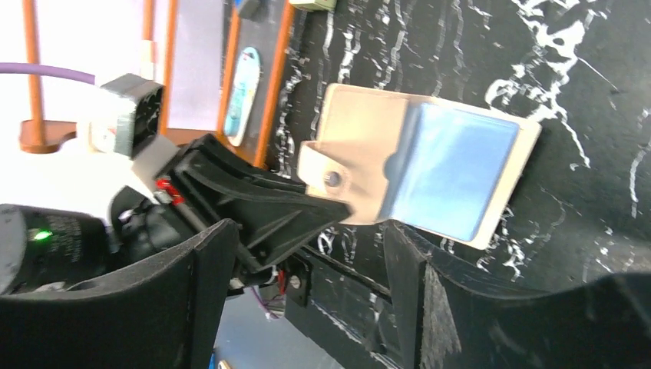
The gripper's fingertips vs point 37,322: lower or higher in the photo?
In the photo, the gripper's fingertips appear higher than point 37,322.
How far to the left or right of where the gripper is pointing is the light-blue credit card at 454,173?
Something like 10.4 centimetres right.
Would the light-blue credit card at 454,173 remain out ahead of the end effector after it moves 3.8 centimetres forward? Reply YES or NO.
YES
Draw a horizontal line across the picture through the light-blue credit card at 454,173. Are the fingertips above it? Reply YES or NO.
NO.
